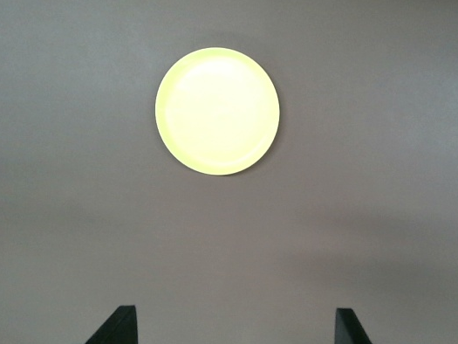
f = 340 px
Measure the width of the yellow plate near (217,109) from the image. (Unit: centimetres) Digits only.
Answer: 18.7
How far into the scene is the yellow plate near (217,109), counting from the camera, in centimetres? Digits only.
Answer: 51.4
